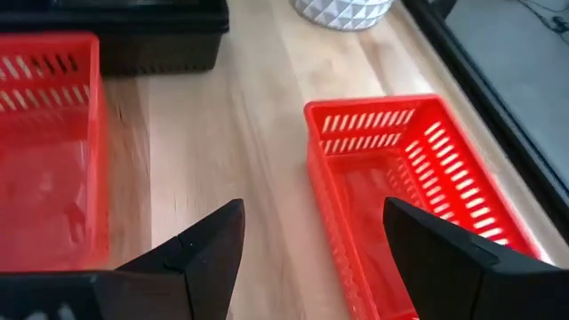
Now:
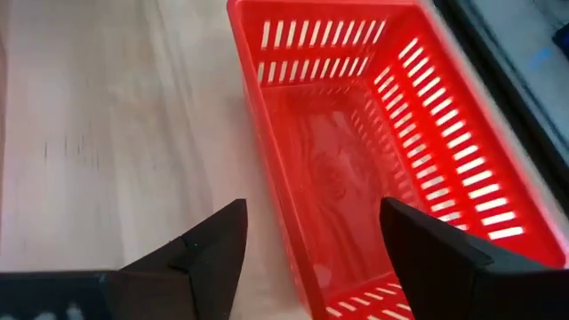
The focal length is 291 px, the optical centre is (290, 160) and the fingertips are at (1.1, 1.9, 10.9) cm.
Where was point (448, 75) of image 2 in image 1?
[460, 144]
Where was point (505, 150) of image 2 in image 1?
[504, 202]
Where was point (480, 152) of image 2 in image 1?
[486, 202]
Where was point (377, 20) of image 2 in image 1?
[408, 109]
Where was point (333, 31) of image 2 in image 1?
[375, 118]
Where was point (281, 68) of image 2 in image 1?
[335, 143]
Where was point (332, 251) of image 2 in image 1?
[377, 284]
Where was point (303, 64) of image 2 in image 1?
[351, 140]
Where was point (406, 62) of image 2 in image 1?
[429, 136]
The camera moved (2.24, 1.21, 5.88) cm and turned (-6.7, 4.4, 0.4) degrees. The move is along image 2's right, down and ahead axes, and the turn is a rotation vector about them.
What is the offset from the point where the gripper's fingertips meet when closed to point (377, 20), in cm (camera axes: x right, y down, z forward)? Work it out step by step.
In image 1: (408, 109)
Lens distortion: small
Without the rotation = (408, 109) rotated by (6.7, -4.4, -0.4) degrees = (385, 74)
Shift in y = 74 - 20 = 54 px
Pixels from centre = 74 - 160 = -86 px
Depth = (focal length · move down - pixels from centre · move ahead) / shift = (291 · 1.21 - (-86) · 5.88) / 54 = (352.11 - (-505.68)) / 54 = 857.79 / 54 = 15.9 cm
Right of the camera = (x - centre x) · depth / focal length = (377 - 290) · 15.9 / 291 = 4.8 cm
Down from the camera = (y - centre y) · depth / focal length = (20 - 160) · 15.9 / 291 = -7.6 cm
From the fingertips = (right, down, depth) - fingertips = (4.8, -7.6, 15.9) - (1.1, 1.9, 10.9) = (3.7, -9.5, 5.0) cm
Between the fingers? no
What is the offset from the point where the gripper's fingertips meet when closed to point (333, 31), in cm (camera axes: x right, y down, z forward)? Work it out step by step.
In image 1: (375, 118)
Lens distortion: small
Without the rotation = (375, 118) rotated by (6.7, -4.4, -0.4) degrees = (353, 83)
Shift in y = 83 - 31 = 52 px
Pixels from centre = 83 - 160 = -77 px
Depth = (focal length · move down - pixels from centre · move ahead) / shift = (291 · 1.21 - (-77) · 5.88) / 52 = (352.11 - (-452.76)) / 52 = 804.87 / 52 = 15.5 cm
Right of the camera = (x - centre x) · depth / focal length = (333 - 290) · 15.5 / 291 = 2.3 cm
Down from the camera = (y - centre y) · depth / focal length = (31 - 160) · 15.5 / 291 = -6.9 cm
From the fingertips = (right, down, depth) - fingertips = (2.3, -6.9, 15.5) - (1.1, 1.9, 10.9) = (1.2, -8.8, 4.6) cm
Between the fingers? no
